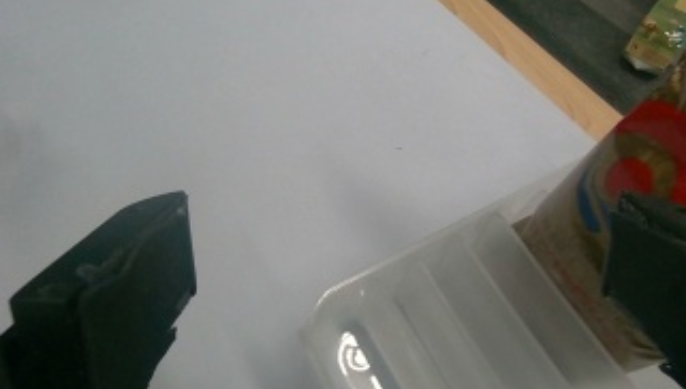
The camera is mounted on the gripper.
Please tell me the depth of the bin at pixel x=462, y=323 as seen from the camera.
26.6 cm

Please tell me the depth of point x=552, y=45 as seen from the camera.
131.3 cm

Which has the larger distance to the camera, point x=462, y=154 or point x=214, y=22?
point x=214, y=22

Checking: how far is point x=377, y=197 from my camera right now?
30.9 cm

camera distance: point x=63, y=1 less than point x=614, y=195? (yes/no)
no

please estimate depth for point x=330, y=24
38.8 cm

